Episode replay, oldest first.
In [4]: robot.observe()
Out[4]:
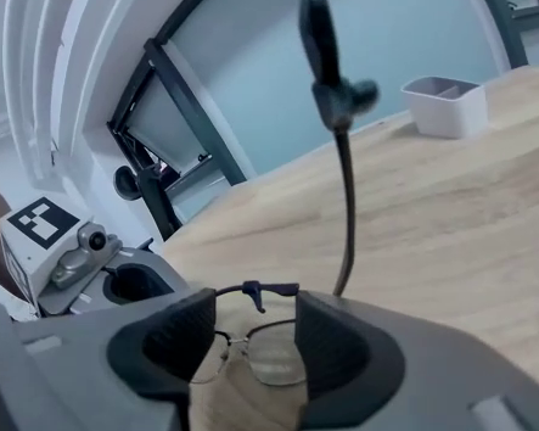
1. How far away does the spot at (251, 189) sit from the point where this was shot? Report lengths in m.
0.615m
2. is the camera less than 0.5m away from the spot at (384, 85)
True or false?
false
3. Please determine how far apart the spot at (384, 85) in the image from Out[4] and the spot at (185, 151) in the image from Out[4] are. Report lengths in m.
1.598m
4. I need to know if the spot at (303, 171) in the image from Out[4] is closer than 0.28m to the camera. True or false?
false
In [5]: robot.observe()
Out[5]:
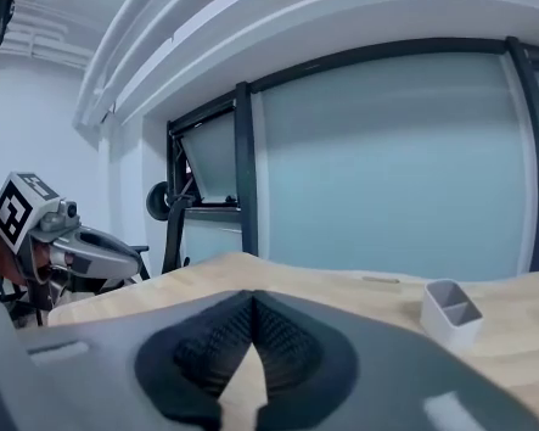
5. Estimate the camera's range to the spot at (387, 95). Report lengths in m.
0.815m
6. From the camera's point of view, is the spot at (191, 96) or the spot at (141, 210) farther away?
the spot at (141, 210)
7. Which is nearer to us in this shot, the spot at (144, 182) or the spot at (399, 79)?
the spot at (399, 79)
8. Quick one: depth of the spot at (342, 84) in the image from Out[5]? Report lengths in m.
0.911m
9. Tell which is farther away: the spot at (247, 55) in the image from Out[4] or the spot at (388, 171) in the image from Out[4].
the spot at (247, 55) in the image from Out[4]
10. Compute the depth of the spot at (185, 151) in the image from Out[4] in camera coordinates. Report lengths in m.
1.533m
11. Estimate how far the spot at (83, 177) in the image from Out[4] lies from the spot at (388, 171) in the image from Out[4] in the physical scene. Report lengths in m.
2.490m
